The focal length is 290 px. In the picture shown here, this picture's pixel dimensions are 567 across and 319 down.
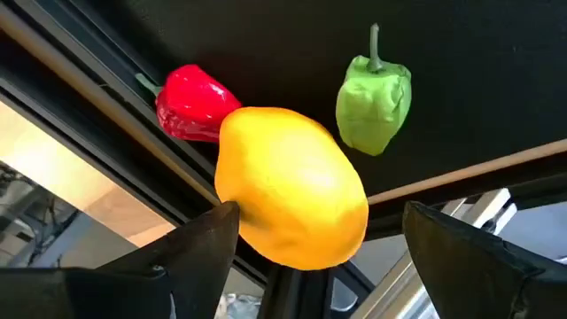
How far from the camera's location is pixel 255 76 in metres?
0.132

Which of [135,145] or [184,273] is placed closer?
[184,273]

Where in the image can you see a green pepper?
(374, 92)

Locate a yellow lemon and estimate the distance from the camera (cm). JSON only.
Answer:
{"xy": [292, 187], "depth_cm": 10.4}

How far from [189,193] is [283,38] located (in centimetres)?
12.3

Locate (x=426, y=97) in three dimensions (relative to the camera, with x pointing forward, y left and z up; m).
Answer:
(0.120, -0.059, 0.028)

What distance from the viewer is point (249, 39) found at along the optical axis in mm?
120

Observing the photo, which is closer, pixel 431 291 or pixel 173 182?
pixel 431 291

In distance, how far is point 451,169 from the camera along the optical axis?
14.4 cm

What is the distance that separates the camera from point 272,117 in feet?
0.382

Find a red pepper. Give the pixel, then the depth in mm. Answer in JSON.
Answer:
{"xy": [190, 105], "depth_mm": 125}

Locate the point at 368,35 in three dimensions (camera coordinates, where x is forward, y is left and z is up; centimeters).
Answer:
(10.8, -3.1, 4.8)

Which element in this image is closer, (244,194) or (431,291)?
(431,291)

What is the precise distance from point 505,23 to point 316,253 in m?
0.104

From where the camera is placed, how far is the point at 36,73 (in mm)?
142

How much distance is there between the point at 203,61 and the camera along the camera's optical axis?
0.132 meters

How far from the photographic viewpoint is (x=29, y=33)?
124 mm

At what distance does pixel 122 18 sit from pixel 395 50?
0.117m

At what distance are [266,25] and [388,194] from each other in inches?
4.44

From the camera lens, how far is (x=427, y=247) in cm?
7.8
